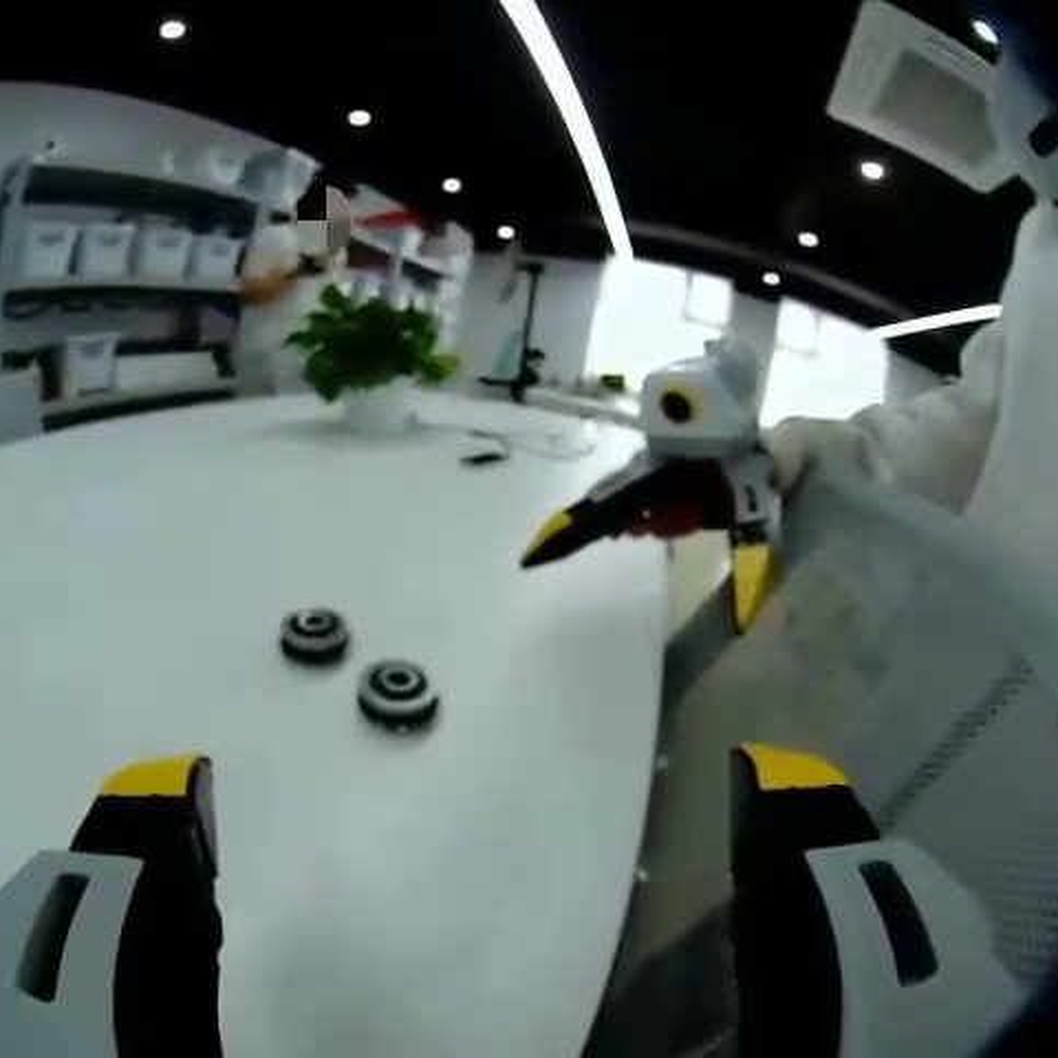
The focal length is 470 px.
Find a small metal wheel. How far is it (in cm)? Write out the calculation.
Location: (400, 699)
Edges: (358, 695), (437, 695)
Size in the image = 437 − 358 = 79 px
Actual size ≈ 4.1 cm
Distance from the camera = focal length × actual size ÷ size in the image = 470 × 4.1 ÷ 79 = 24.4 cm
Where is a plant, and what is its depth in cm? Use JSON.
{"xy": [360, 342], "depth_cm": 83.0}
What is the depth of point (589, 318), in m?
4.954
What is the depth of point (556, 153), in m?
2.960
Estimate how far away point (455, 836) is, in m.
0.173
